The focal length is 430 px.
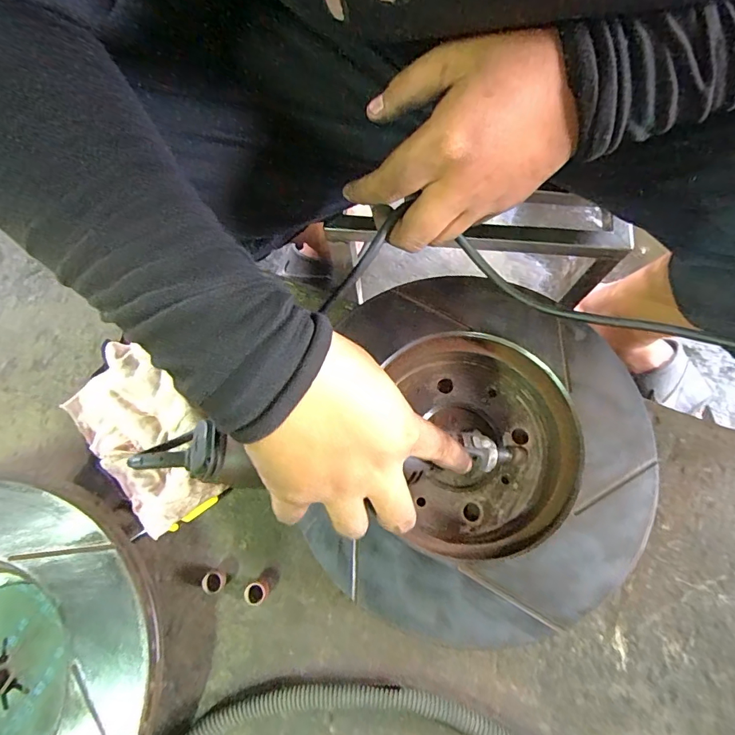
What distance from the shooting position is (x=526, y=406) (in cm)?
34.6

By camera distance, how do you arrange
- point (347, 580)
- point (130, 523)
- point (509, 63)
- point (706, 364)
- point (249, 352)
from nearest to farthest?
point (249, 352) → point (509, 63) → point (347, 580) → point (130, 523) → point (706, 364)

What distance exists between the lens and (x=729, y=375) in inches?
23.27

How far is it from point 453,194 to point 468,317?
0.13m

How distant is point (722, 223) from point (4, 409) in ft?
1.84

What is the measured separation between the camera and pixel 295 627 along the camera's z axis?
0.31 metres

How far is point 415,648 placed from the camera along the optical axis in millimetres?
305

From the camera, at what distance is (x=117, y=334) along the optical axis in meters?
0.39

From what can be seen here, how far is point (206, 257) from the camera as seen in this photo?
0.18 meters

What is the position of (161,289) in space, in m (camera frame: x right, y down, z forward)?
(-0.083, -0.032, 0.175)

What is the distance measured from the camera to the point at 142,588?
290mm

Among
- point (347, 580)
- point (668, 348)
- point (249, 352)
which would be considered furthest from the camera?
point (668, 348)

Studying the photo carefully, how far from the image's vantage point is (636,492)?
0.949 ft

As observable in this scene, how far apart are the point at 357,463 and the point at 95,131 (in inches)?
8.02

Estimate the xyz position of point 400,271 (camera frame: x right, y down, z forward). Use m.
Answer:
(0.050, -0.146, 0.663)

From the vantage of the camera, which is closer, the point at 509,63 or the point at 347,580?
the point at 509,63

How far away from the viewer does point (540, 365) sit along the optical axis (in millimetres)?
320

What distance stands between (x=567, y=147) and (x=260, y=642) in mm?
368

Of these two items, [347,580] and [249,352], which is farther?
[347,580]

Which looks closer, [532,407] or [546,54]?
[546,54]

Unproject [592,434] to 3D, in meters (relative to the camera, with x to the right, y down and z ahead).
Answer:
(0.157, 0.047, 0.302)

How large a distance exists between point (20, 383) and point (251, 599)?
0.27 m

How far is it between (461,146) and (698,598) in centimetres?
34.7
